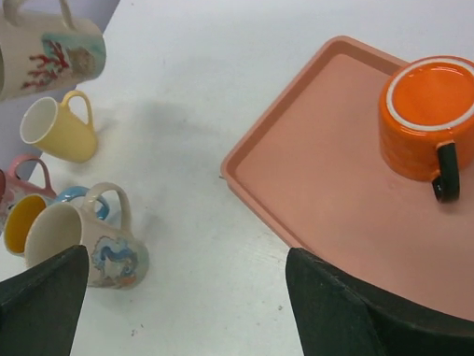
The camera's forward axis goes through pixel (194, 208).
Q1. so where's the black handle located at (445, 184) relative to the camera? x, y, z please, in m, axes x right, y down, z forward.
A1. 0.217, -0.021, 0.314

